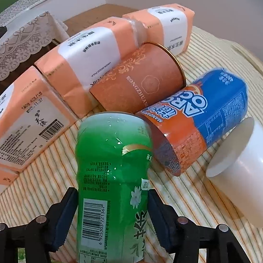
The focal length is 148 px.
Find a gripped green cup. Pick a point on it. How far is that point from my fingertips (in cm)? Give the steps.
Where the fingertips would meet: at (111, 189), depth ≈ 13.1 cm
Gripped green cup: at (114, 180), depth ≈ 9.1 cm
Forward = object depth − fingertip depth = 9.1 − 13.1 = -4.0 cm
Right of the fingertips ≈ 0.2 cm
Down from the fingertips ≈ -1.7 cm
Total distance = √(forward² + right² + down²) = √((-4.0)² + 0.2² + (-1.7)²) = 4.4 cm
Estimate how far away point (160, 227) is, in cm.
7.7
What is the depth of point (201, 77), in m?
0.107
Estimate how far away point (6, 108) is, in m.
0.103
